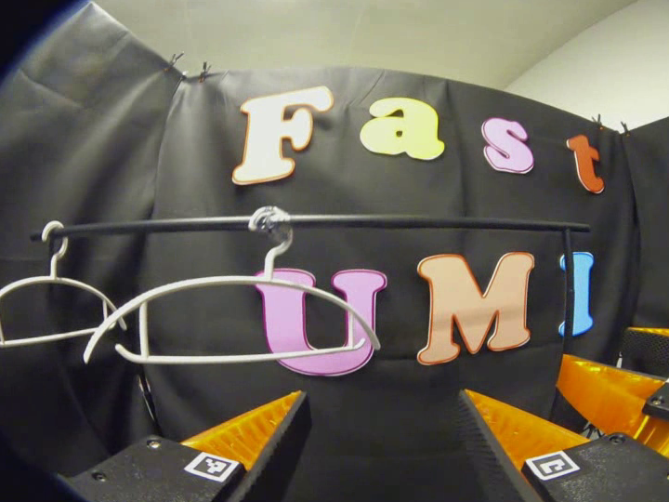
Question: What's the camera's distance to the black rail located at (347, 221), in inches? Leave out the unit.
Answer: 13

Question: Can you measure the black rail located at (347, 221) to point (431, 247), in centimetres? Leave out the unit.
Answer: 39

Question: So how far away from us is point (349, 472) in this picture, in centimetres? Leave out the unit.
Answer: 58

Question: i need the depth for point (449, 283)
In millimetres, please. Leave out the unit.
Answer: 639

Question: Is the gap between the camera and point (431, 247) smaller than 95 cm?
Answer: yes

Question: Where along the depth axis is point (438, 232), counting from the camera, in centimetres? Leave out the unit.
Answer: 67

